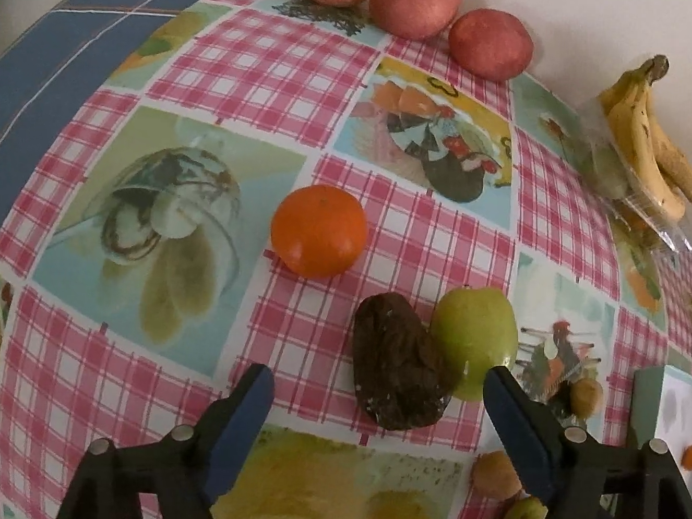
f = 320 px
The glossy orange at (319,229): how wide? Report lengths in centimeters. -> I'd estimate 3.7 cm.
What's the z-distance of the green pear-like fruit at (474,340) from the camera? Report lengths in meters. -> The green pear-like fruit at (474,340) sits about 0.118 m away.
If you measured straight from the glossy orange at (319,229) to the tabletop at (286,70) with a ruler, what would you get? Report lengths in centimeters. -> They're about 12.8 cm apart.
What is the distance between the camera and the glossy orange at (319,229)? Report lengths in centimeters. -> Estimated at 11.5 cm.
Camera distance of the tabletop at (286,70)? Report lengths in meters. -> That's 0.164 m.
